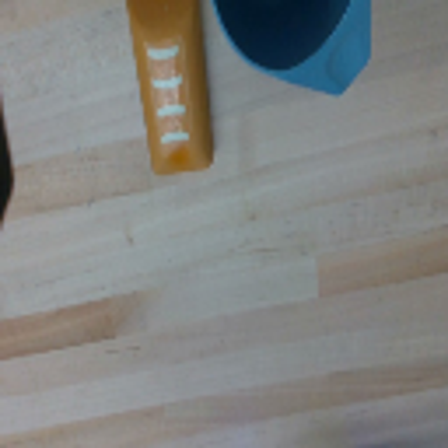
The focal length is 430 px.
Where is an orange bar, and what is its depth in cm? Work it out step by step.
Pixel: (173, 96)
Opposite edges: (142, 88), (205, 79)
Size in the image = √((205 − 142)² + (88 − 79)²) = 64 px
Physical size ≈ 4.4 cm
Distance = focal length × physical size ÷ size in the image = 430 × 4.4 ÷ 64 = 29.6 cm
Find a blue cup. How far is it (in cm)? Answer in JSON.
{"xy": [299, 40], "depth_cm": 23.9}
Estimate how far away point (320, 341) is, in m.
0.412
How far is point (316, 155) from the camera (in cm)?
34.5
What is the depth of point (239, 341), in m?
0.413
